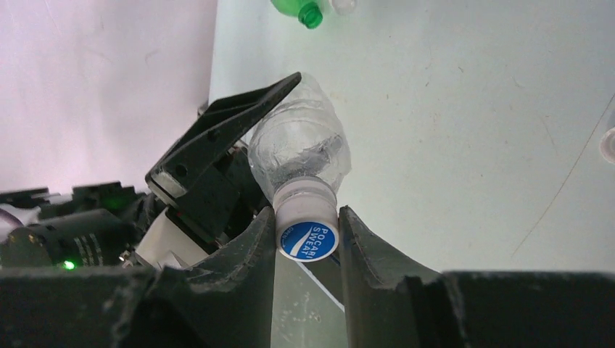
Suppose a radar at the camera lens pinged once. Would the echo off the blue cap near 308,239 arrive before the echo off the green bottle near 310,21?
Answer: yes
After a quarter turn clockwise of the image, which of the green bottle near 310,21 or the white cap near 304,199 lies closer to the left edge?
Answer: the white cap
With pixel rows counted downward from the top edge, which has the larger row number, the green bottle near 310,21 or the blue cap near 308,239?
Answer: the blue cap
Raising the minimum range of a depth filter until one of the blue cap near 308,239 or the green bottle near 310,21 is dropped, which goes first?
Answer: the blue cap
